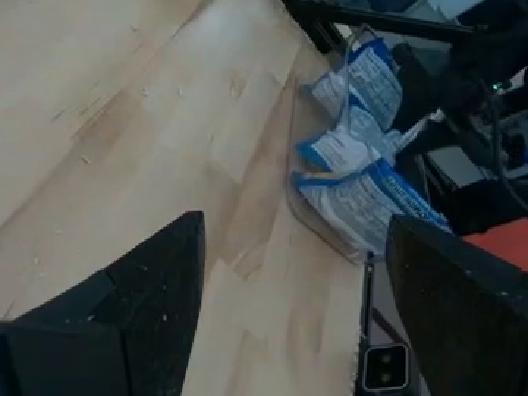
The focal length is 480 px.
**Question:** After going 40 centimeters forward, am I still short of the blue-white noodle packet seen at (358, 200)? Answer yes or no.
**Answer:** no

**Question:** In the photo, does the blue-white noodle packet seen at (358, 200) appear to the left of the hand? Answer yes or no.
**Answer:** no

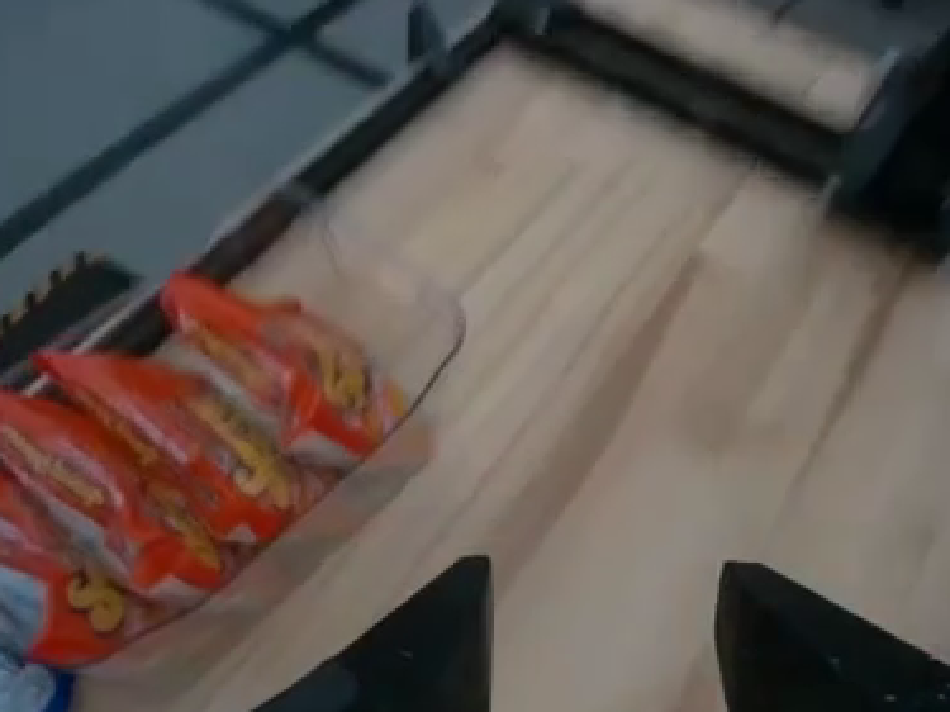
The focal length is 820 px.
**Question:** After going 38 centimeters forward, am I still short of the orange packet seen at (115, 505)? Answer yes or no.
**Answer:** no

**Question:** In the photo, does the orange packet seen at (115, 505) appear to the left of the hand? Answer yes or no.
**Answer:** yes

